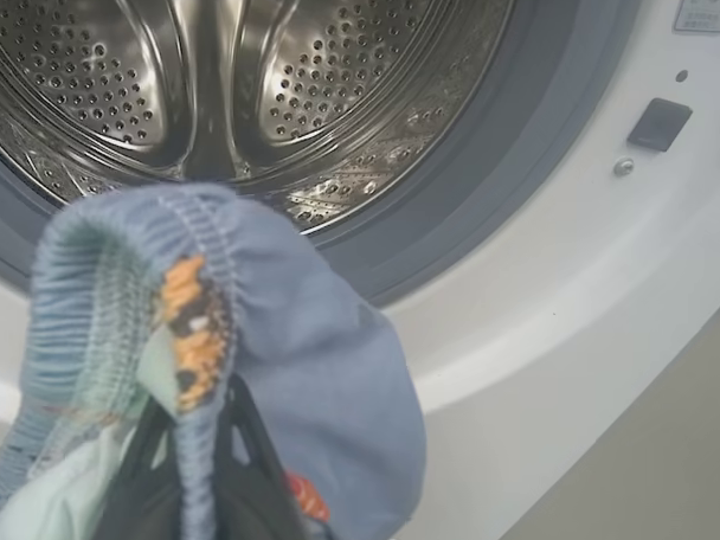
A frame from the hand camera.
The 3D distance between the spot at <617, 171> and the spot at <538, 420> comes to 17 cm.
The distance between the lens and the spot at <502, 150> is 29 cm.
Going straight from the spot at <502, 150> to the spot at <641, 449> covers 69 cm.
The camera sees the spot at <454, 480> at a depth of 43 cm.
